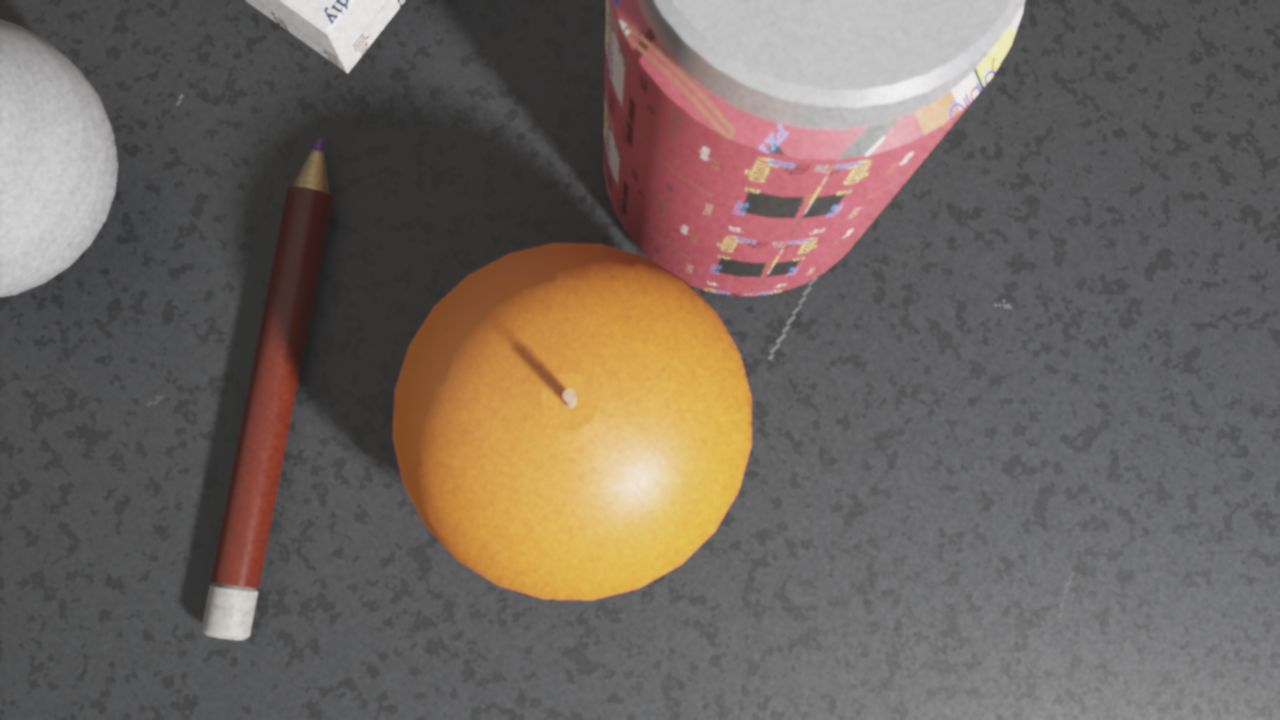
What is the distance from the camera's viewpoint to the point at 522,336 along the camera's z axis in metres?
0.27

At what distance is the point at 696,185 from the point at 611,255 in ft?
0.12

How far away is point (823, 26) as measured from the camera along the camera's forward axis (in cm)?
20.6

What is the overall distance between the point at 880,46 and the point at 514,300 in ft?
0.33

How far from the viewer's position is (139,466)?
1.102ft

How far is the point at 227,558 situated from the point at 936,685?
0.18 metres

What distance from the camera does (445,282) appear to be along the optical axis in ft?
1.13

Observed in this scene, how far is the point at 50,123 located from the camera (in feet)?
0.96

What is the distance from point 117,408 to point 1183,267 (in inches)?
10.94

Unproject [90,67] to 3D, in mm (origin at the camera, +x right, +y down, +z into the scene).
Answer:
(-144, -77, 350)

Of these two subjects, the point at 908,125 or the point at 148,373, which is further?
the point at 148,373

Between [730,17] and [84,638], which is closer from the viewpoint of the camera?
[730,17]

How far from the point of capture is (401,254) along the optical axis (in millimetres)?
346

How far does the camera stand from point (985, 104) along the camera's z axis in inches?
14.04

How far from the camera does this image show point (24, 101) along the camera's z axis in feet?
0.95

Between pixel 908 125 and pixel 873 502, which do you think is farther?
pixel 873 502

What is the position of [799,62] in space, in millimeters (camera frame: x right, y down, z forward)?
(24, -46, 205)

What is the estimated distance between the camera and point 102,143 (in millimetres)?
310

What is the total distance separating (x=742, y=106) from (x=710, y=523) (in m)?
0.10

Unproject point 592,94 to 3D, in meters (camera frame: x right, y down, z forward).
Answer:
(-0.013, -0.070, 0.354)

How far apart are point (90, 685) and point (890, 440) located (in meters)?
0.21
